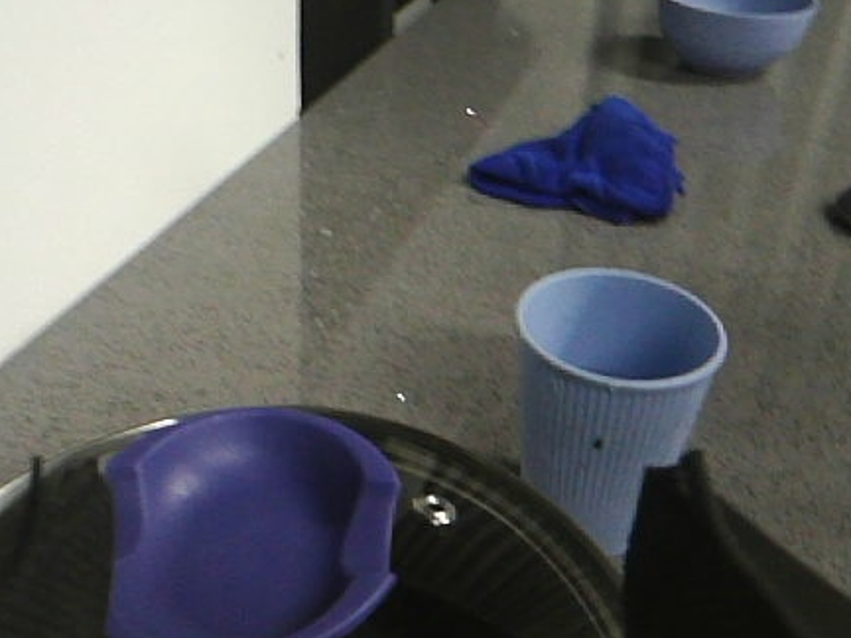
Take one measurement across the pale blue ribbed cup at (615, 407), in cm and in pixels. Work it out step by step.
Actual size ≈ 7.0 cm
Edge pixels: (522, 368), (687, 438)
Size in the image = √((687 - 522)² + (438 - 368)²) = 179 px
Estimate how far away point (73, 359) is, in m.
0.53
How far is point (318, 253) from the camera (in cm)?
64.6
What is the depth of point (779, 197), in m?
0.73
